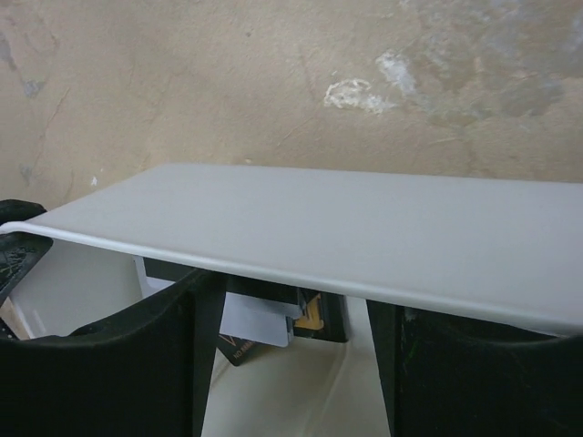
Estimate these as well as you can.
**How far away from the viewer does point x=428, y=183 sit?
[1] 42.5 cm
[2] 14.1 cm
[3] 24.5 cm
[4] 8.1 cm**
[2] 14.1 cm

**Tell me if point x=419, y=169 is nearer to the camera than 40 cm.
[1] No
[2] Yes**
[2] Yes

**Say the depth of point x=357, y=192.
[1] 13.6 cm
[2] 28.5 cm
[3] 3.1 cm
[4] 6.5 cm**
[1] 13.6 cm

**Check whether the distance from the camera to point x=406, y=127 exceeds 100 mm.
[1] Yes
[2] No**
[1] Yes

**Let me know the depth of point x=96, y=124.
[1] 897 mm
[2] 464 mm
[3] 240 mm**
[3] 240 mm

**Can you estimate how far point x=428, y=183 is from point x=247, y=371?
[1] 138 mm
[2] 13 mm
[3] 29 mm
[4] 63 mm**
[1] 138 mm

